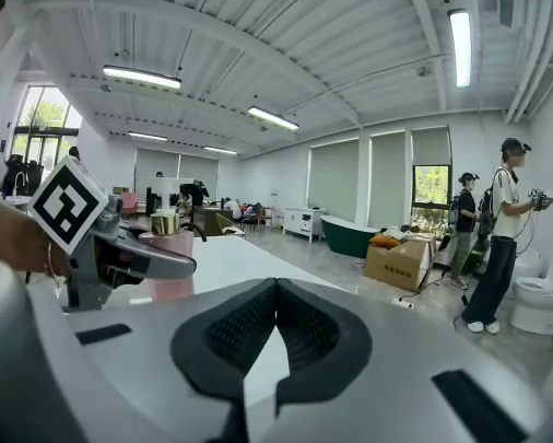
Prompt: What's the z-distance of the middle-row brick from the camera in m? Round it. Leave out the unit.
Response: can't see any middle-row brick

